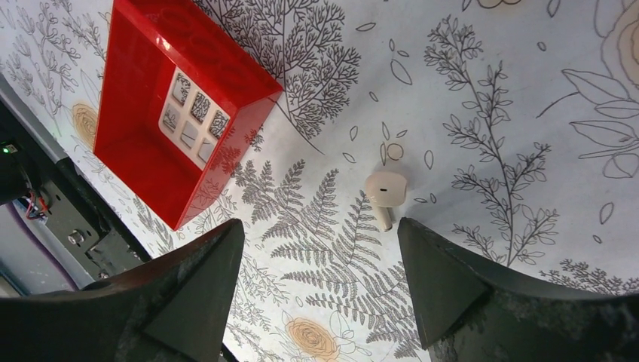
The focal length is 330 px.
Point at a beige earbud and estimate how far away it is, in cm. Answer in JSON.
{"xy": [386, 184], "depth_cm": 13.7}
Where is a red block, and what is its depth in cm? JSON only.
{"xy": [191, 94], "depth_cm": 17.0}
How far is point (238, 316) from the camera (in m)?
0.262
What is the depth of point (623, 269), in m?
0.119
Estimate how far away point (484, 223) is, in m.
0.134
